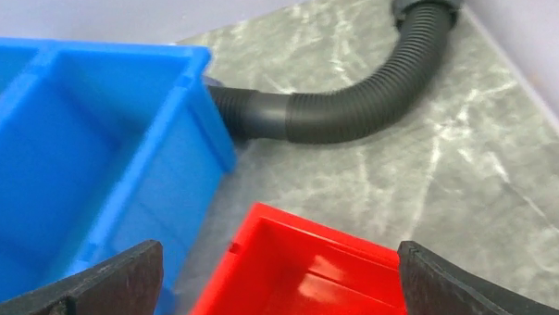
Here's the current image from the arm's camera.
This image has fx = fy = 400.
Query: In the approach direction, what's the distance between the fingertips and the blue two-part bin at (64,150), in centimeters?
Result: 18.4
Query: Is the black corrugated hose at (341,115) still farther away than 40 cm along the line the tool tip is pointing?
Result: no
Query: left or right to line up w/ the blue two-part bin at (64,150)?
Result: left
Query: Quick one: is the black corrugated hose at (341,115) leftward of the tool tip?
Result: no
